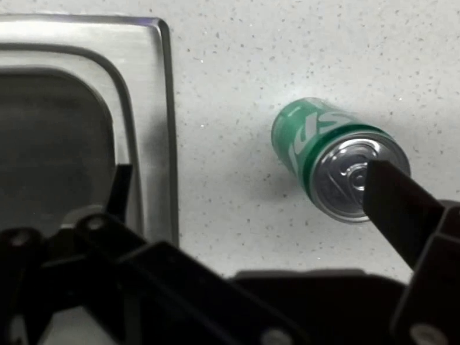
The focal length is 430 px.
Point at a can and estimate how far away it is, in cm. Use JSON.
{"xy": [335, 158], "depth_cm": 23.4}
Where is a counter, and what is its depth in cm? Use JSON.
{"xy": [236, 41], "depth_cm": 31.8}
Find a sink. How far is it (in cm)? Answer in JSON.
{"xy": [145, 76], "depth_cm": 32.3}
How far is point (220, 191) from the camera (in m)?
0.348
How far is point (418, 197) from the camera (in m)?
0.127
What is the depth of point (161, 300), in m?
0.083
